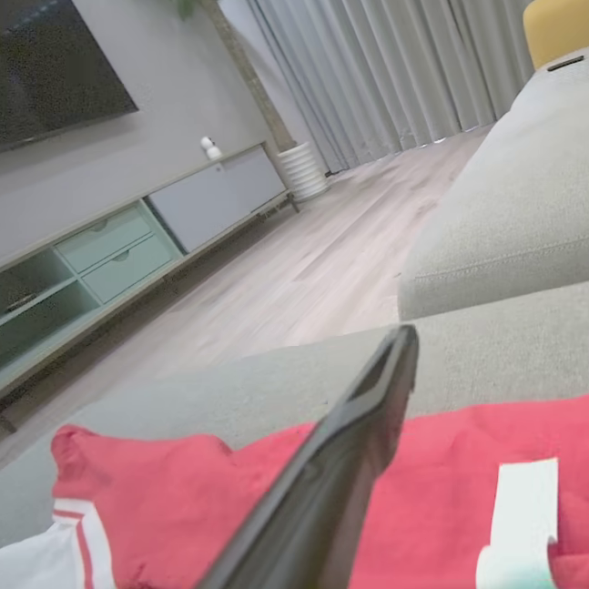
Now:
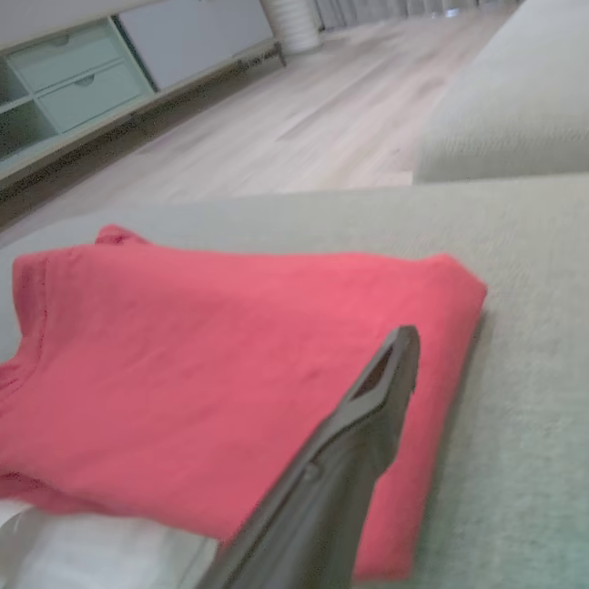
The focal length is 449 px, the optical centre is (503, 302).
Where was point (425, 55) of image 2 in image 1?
[419, 182]
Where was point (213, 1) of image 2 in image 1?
[230, 170]
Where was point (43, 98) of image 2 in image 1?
[85, 277]
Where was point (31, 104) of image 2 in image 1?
[75, 283]
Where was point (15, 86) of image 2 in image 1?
[61, 271]
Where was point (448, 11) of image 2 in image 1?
[436, 141]
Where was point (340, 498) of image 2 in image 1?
on the gripper
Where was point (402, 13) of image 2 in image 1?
[397, 148]
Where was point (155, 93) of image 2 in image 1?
[184, 256]
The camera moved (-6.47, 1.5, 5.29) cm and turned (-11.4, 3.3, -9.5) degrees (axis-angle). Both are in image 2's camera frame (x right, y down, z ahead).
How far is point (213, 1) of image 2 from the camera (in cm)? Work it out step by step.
Same point in image 1: (230, 170)
Lens distortion: too large to triangulate
Depth by eye ≈ 218.0 cm
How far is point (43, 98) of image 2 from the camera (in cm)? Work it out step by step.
Same point in image 1: (85, 277)
Lens distortion: too large to triangulate
Depth by eye ≈ 152.8 cm
